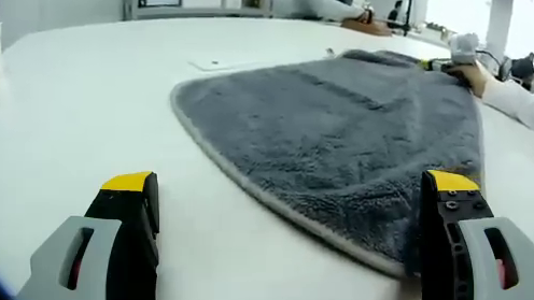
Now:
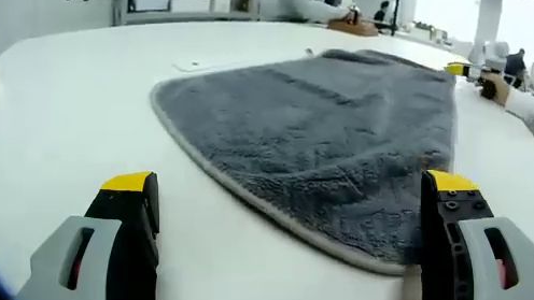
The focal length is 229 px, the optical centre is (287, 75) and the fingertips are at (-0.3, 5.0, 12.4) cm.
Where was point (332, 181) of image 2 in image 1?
[385, 197]
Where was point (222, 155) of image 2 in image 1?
[260, 170]
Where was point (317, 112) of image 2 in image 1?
[350, 118]
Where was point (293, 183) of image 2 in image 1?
[347, 202]
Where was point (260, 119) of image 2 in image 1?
[293, 126]
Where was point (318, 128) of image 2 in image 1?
[355, 136]
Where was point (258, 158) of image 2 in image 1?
[302, 172]
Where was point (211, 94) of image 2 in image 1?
[236, 96]
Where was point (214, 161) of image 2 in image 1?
[254, 178]
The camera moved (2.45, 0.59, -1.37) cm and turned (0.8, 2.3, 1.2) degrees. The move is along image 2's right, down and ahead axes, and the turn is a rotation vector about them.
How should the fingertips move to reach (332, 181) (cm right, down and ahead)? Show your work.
Same point in image 1: (385, 197)
Lens distortion: too large to triangulate
Depth ≈ 13.4 cm
Right of the camera ≈ 2.8 cm
Down from the camera ≈ 6.8 cm
From the fingertips = (right, down, depth) − fingertips = (2.8, 6.8, 13.4) − (-0.3, 5.0, 12.4) = (3.1, 1.8, 1.0) cm
Between the fingers? maybe
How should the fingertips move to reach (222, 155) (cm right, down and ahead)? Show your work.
Same point in image 1: (260, 170)
Lens distortion: too large to triangulate
Depth ≈ 15.8 cm
Right of the camera ≈ -4.9 cm
Down from the camera ≈ 6.0 cm
From the fingertips = (right, down, depth) − fingertips = (-4.9, 6.0, 15.8) − (-0.3, 5.0, 12.4) = (-4.6, 1.0, 3.4) cm
Between the fingers? no
